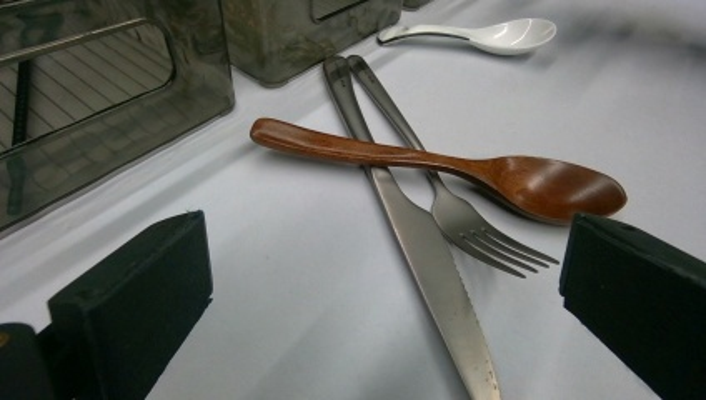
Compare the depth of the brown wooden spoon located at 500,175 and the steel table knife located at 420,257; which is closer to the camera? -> I'd say the steel table knife.
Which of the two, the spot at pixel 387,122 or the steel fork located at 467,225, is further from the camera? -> My answer is the spot at pixel 387,122.
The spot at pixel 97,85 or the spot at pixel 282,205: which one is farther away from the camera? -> The spot at pixel 97,85 is farther.
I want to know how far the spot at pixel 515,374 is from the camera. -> 5.1 in, roughly.
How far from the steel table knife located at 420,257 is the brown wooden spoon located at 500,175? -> It comes to 2.4 in.
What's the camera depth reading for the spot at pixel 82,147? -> Looks like 6.0 in.
